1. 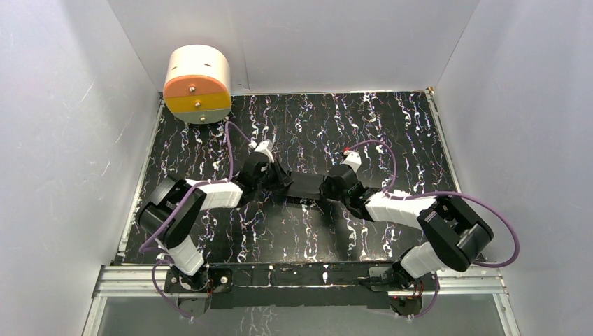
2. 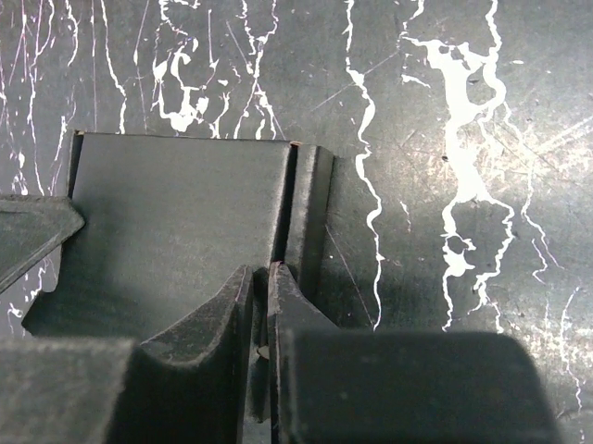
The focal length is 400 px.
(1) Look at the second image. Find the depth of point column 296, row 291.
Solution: 11.4 cm
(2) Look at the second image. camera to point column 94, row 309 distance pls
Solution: 17.6 cm
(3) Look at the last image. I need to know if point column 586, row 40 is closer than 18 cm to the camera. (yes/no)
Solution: Yes
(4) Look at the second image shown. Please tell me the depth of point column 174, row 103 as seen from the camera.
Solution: 20.4 cm
